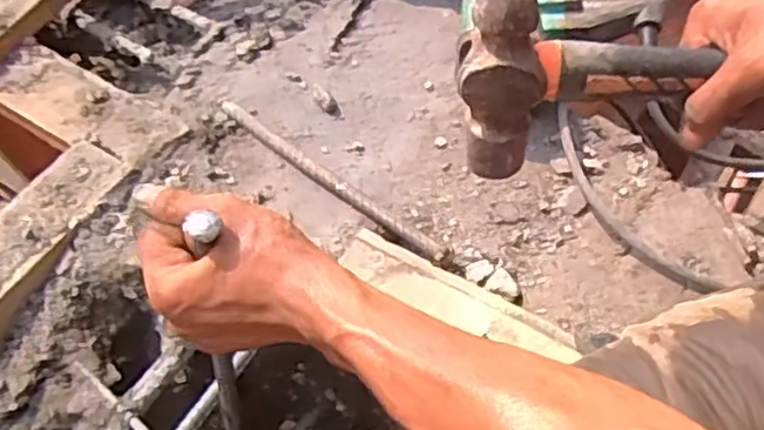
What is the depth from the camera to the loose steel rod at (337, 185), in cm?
61.9
